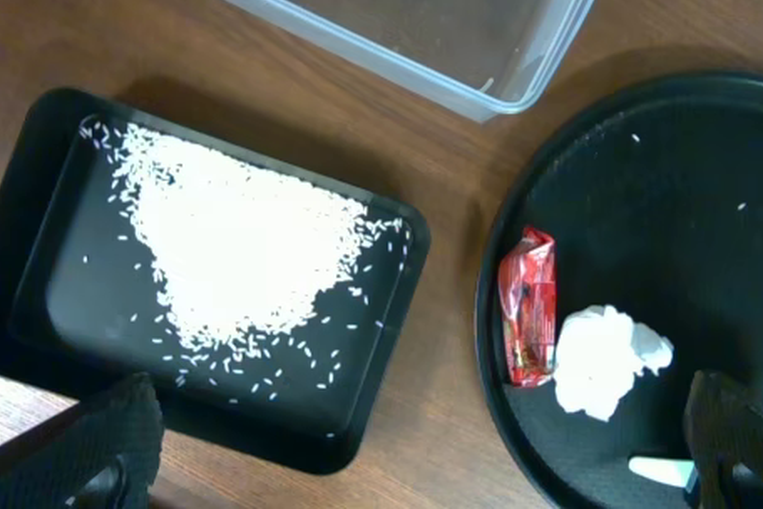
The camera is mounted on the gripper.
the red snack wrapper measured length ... 11.4 cm.
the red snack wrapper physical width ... 3.7 cm.
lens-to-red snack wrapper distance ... 38.3 cm.
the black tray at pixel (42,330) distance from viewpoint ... 37.2 cm.
